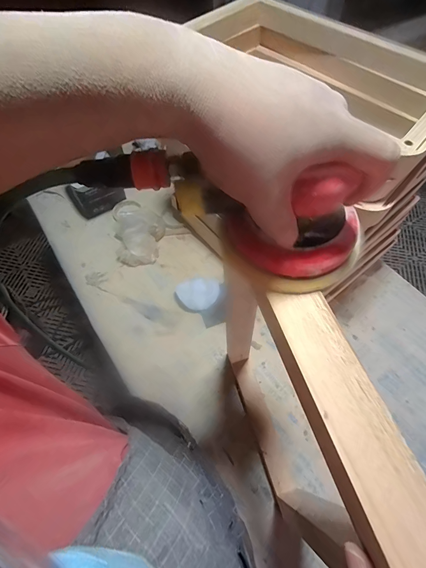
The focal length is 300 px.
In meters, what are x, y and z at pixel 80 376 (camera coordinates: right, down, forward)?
(-0.651, 0.451, 1.461)

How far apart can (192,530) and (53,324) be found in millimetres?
1579

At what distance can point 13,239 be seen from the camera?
182.0 centimetres

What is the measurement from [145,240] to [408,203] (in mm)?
627

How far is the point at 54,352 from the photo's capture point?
4.940 ft

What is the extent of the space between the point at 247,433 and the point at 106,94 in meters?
0.645

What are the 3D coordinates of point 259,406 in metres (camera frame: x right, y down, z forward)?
(0.094, 0.246, 0.599)

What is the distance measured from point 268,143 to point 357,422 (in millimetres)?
164

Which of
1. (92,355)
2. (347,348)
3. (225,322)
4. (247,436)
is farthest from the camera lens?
(92,355)

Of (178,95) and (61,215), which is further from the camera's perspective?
(61,215)

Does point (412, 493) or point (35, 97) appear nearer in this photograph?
point (35, 97)

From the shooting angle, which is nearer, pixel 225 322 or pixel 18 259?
pixel 225 322

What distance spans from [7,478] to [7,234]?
202.3 centimetres

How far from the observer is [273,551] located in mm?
526

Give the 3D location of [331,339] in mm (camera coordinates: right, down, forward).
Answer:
(82, 38, 205)

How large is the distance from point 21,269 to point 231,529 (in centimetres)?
183.1

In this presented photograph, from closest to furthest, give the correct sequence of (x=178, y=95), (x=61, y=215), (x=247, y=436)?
(x=178, y=95), (x=247, y=436), (x=61, y=215)

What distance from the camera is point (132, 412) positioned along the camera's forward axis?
1.470 ft

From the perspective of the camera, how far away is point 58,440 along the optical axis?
0.694ft

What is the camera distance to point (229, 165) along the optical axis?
0.146m

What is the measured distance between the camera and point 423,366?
26.77 inches

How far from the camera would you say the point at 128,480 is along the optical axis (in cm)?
23.2

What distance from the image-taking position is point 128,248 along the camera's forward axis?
2.662 ft
